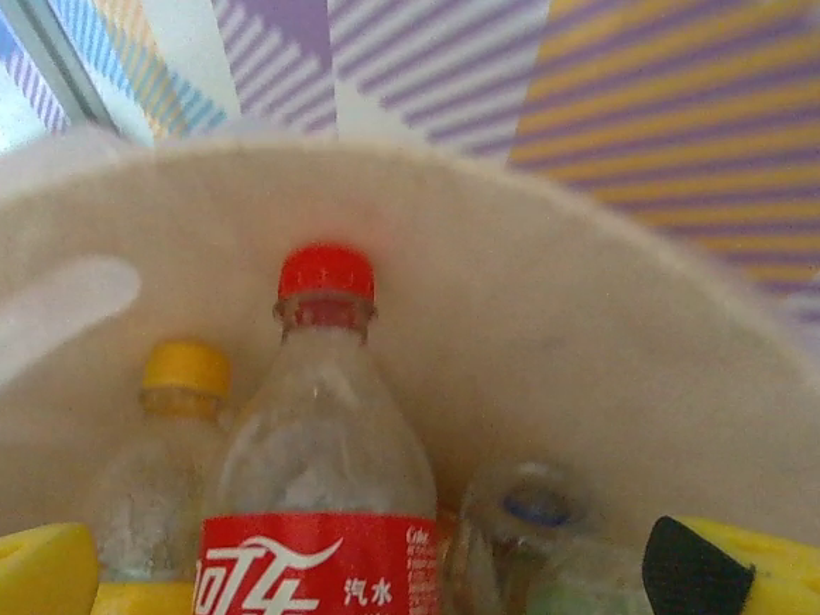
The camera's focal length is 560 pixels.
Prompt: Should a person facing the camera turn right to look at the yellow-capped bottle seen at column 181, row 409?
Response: Yes.

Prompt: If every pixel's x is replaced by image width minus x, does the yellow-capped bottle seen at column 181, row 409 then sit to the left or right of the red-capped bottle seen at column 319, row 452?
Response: Right.

